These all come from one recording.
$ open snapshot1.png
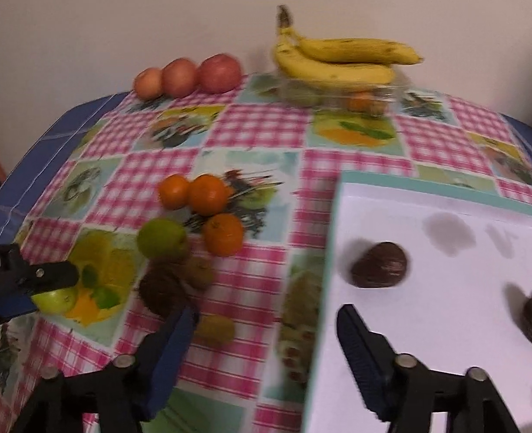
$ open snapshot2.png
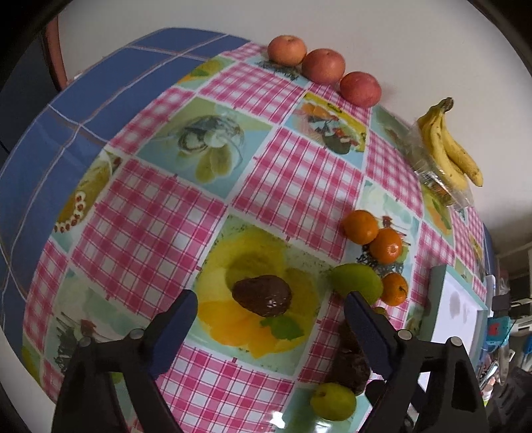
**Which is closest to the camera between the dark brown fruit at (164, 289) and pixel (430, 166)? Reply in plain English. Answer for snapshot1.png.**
Of pixel (430, 166) and the dark brown fruit at (164, 289), the one nearer the lens is the dark brown fruit at (164, 289).

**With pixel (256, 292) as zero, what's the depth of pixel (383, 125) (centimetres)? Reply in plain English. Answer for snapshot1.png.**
From the viewpoint, pixel (383, 125) is farther than pixel (256, 292) by approximately 11 cm.

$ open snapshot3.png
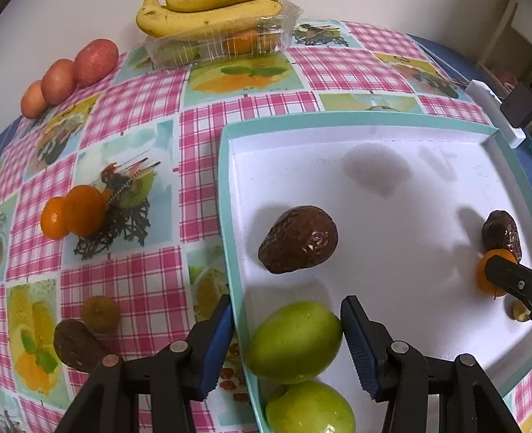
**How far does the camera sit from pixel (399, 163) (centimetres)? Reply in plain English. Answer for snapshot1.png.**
Pixel (399, 163) is at a depth of 26 cm.

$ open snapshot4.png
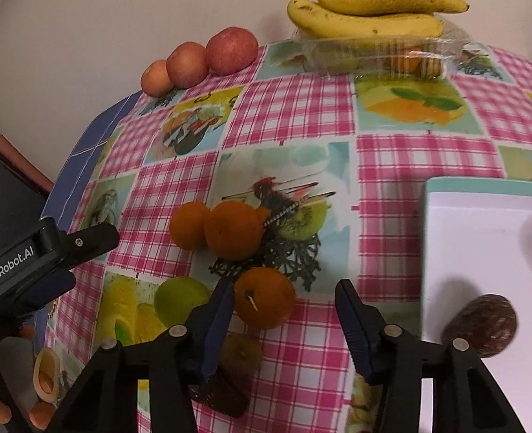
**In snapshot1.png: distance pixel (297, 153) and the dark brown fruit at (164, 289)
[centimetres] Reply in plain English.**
The Euclidean distance from pixel (297, 153) to the dark brown fruit at (164, 289) measures 19 cm.

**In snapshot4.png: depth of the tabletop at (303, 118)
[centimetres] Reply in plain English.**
The depth of the tabletop at (303, 118) is 20 cm.

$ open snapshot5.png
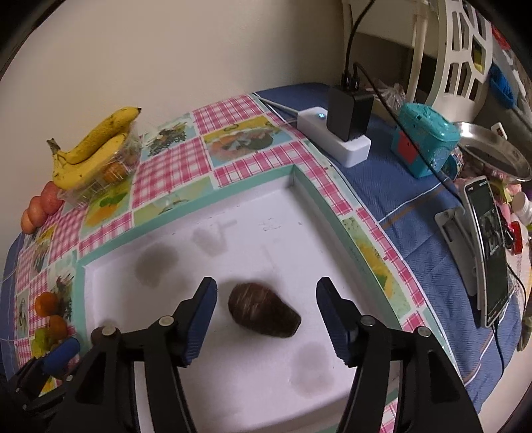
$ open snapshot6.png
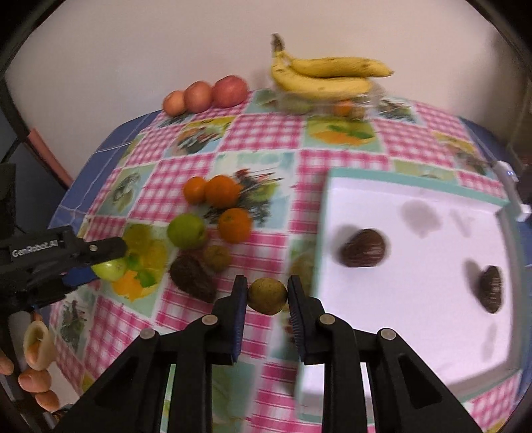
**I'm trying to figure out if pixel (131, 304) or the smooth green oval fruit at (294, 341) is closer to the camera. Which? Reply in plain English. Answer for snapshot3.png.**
In the comparison between pixel (131, 304) and the smooth green oval fruit at (294, 341), the closer to the camera is the smooth green oval fruit at (294, 341).

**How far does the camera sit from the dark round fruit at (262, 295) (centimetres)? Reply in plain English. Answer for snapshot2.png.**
From the lens, the dark round fruit at (262, 295) is about 14 cm away.

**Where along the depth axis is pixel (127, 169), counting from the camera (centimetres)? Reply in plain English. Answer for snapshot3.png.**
Pixel (127, 169) sits 18 cm from the camera.

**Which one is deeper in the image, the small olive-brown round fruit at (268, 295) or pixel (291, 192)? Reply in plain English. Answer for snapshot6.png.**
Out of pixel (291, 192) and the small olive-brown round fruit at (268, 295), the one further from the camera is pixel (291, 192).

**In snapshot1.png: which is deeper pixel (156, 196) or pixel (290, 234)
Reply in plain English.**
Of the pair pixel (156, 196) and pixel (290, 234), the one farther out is pixel (156, 196).

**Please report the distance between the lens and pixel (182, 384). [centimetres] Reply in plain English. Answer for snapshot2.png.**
The distance between the lens and pixel (182, 384) is 13 cm.

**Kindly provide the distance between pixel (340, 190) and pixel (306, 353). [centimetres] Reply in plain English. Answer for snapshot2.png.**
Measured in 3D, the distance from pixel (340, 190) to pixel (306, 353) is 18 cm.

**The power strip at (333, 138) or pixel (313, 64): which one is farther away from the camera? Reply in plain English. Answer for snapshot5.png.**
Between the power strip at (333, 138) and pixel (313, 64), the greater distance from the camera belongs to pixel (313, 64).

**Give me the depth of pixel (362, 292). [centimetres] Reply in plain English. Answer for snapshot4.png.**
Relative to the camera, pixel (362, 292) sits at a depth of 13 cm.

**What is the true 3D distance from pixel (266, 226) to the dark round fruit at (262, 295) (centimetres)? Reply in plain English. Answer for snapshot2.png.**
Taking depth into account, pixel (266, 226) and the dark round fruit at (262, 295) are 7 cm apart.

